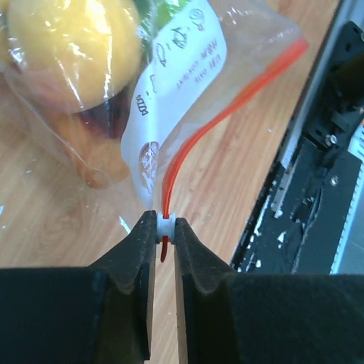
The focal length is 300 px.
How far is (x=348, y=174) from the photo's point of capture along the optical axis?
0.39 m

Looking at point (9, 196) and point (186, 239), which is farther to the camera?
point (9, 196)

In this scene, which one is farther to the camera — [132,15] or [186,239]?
[132,15]

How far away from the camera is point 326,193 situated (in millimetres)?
372

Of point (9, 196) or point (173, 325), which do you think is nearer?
point (9, 196)

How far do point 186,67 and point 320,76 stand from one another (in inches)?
11.07

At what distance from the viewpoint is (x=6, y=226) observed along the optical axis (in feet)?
0.75

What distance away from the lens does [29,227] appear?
0.772 feet

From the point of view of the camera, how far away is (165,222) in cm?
13.7

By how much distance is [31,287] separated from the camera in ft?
0.10

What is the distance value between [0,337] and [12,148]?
246 mm

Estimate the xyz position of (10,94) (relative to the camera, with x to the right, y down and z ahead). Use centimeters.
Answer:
(-14.5, -7.4, 24.1)

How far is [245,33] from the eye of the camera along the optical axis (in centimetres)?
34.8

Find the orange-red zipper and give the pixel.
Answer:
(248, 91)

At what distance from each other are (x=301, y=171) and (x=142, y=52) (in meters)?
0.26

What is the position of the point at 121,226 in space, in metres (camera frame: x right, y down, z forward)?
(-0.055, 0.040, 0.267)

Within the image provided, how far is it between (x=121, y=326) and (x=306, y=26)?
0.46 meters

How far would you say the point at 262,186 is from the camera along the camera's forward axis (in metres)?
0.34
